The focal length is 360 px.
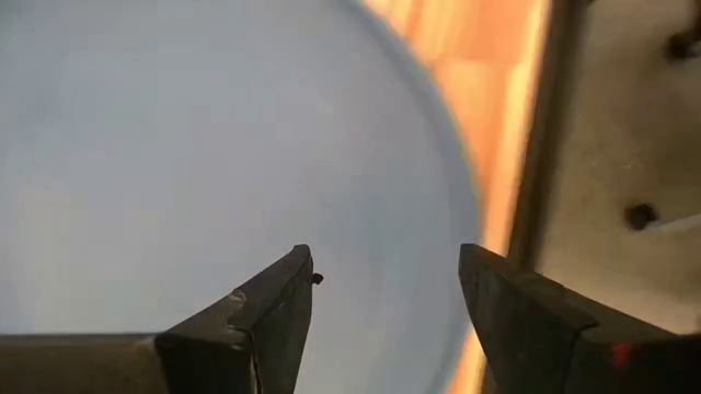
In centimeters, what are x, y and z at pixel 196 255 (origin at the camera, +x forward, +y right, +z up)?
(21.8, -9.7, -3.4)

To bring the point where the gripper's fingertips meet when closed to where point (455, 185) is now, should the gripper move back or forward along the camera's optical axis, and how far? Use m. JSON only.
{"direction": "forward", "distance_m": 0.082}

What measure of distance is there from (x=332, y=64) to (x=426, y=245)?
0.11m

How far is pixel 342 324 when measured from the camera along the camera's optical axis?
0.678ft

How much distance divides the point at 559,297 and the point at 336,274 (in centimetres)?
14.6

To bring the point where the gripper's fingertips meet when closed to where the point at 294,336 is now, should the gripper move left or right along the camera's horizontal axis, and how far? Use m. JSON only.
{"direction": "left", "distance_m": 0.024}

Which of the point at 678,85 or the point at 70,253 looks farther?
the point at 678,85

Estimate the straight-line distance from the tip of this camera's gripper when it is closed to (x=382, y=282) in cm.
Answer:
9.6

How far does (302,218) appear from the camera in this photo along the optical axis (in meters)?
0.20

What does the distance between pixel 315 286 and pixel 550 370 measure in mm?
155

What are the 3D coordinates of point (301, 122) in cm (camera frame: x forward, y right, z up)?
(20.1, -2.9, 4.4)

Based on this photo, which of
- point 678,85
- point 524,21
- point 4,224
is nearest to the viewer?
point 524,21

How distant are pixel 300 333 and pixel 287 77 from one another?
0.15 meters

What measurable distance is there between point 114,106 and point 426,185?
19.5 cm

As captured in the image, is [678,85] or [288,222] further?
[678,85]

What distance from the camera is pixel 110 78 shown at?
0.707ft

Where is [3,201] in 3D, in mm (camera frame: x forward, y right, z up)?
(234, -233, -1)

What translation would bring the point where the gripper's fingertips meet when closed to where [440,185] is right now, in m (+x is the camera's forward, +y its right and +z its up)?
(0.083, 0.037, 0.027)

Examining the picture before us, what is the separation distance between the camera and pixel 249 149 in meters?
0.21

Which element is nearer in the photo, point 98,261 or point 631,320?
point 631,320

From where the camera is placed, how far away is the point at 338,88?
0.20 metres

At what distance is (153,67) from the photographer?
0.21m

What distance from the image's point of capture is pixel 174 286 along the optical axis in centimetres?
22.2

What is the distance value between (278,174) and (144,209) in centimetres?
9.1

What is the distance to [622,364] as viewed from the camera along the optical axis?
0.05m

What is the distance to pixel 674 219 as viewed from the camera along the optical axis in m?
0.88

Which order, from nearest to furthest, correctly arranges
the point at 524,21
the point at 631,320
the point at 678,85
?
the point at 631,320 → the point at 524,21 → the point at 678,85
